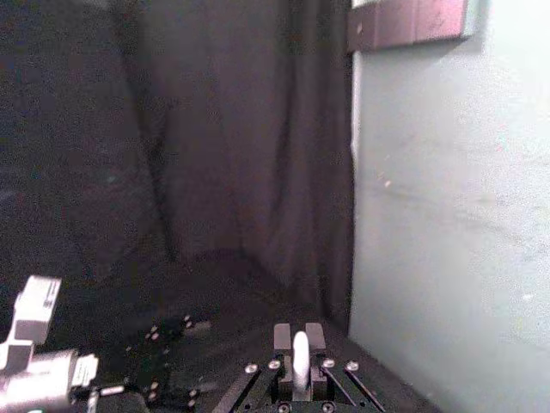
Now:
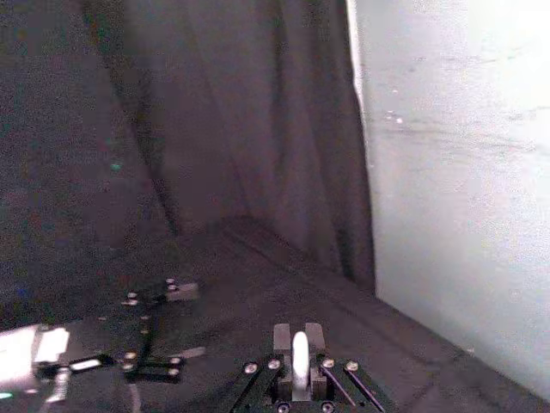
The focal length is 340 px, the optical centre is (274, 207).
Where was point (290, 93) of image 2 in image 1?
[295, 144]
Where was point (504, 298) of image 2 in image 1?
[462, 353]
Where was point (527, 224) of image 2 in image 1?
[488, 291]
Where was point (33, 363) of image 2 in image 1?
[70, 386]
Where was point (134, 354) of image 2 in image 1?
[157, 385]
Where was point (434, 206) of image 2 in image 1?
[410, 262]
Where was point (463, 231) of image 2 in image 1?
[433, 289]
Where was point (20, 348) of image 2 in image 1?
[56, 369]
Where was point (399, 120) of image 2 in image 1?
[387, 183]
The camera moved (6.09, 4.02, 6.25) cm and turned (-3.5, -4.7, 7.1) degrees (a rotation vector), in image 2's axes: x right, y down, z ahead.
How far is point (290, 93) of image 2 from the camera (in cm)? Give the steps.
Match in image 1: (295, 144)
Lens distortion: small
With the camera's turn undone = (295, 144) rotated by (3.5, 4.7, -7.1) degrees = (314, 118)
Parallax in y = 118 − 93 = 25 px
Pixels from centre = 118 − 207 = -89 px
Depth = (focal length × move down − pixels from centre × move ahead) ÷ parallax = (340 × 4.02 − (-89) × 6.25) ÷ 25 = (1366.8 − (-556.25)) ÷ 25 = 1923.05 ÷ 25 = 76.9 cm
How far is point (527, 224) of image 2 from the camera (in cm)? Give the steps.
Match in image 1: (488, 291)
Lens distortion: small
With the camera's turn undone = (488, 291) rotated by (3.5, 4.7, -7.1) degrees = (534, 244)
Parallax in y = 244 − 224 = 20 px
Pixels from centre = 244 − 207 = 37 px
Depth = (focal length × move down − pixels from centre × move ahead) ÷ parallax = (340 × 4.02 − 37 × 6.25) ÷ 20 = (1366.8 − 231.25) ÷ 20 = 1135.55 ÷ 20 = 56.8 cm
